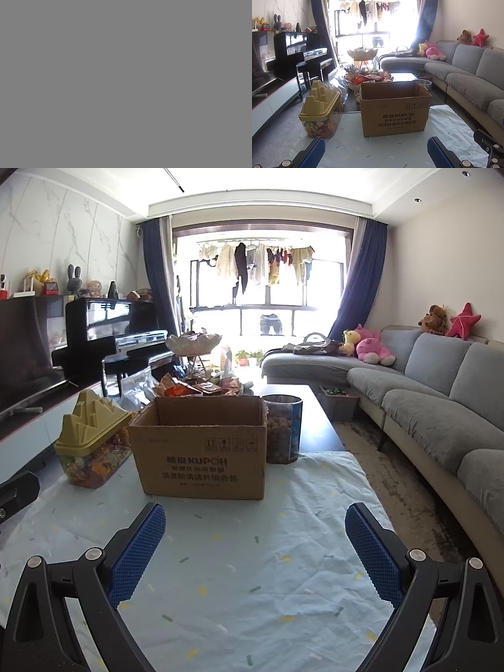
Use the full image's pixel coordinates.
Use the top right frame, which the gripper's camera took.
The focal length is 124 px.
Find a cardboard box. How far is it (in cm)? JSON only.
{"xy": [394, 110], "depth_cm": 38.2}
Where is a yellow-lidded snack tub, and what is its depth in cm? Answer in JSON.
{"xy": [320, 110], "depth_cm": 38.8}
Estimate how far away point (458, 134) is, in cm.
40.1
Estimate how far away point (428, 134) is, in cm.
42.4
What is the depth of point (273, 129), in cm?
105.6
